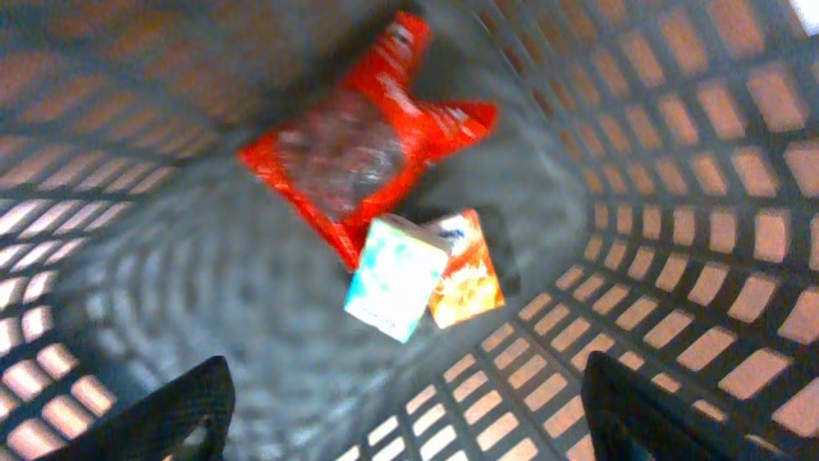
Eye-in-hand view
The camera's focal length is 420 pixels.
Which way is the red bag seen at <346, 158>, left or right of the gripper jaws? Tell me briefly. The answer is left.
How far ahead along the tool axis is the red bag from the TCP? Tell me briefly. Around 174 millimetres to go.
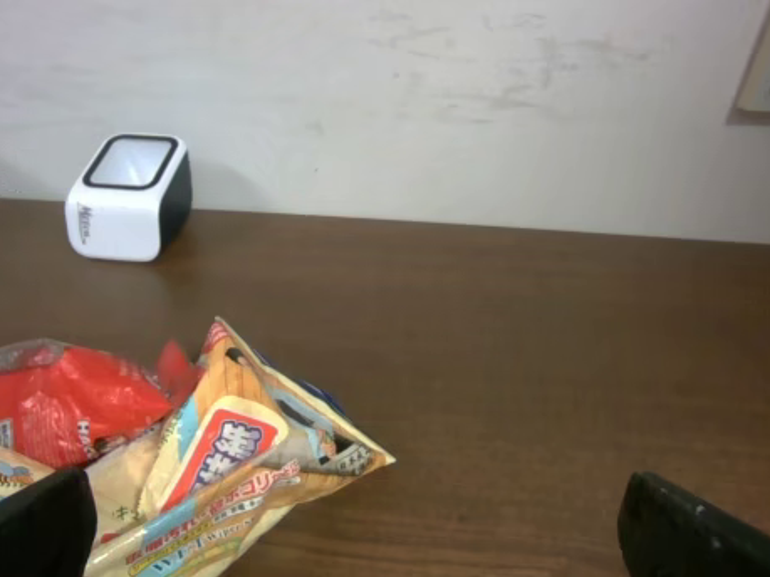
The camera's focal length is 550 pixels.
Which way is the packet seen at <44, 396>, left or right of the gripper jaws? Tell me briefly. The answer is left.
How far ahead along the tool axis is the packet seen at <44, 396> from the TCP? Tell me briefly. Around 150 millimetres to go.
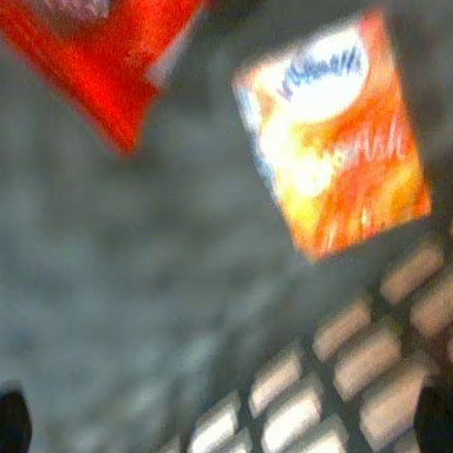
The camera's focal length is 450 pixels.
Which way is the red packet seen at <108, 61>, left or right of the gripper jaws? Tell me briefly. The answer is left.
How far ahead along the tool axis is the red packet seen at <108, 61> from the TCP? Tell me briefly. Around 79 millimetres to go.
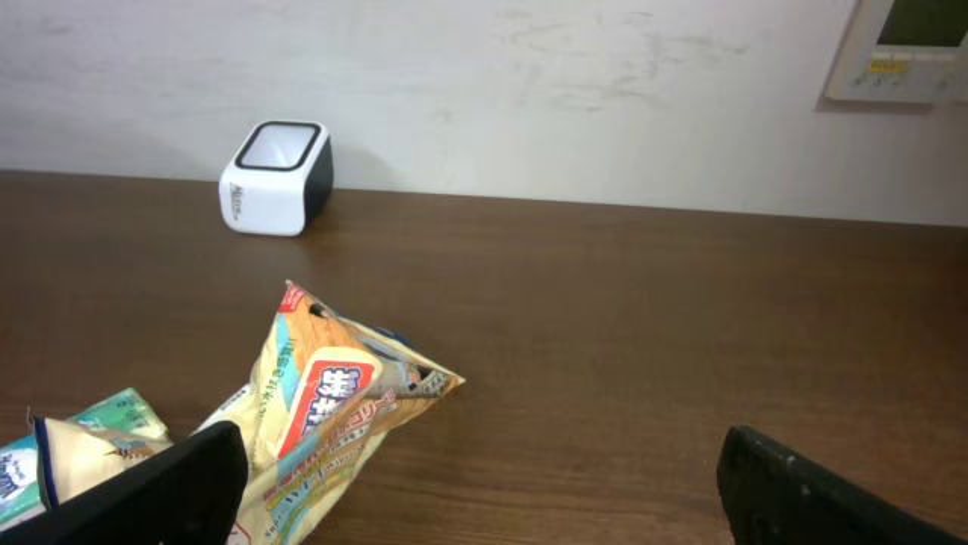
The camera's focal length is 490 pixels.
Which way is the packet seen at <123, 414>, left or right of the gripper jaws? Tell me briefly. The answer is left.
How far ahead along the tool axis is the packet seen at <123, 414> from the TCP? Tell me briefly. Around 139 millimetres to go.
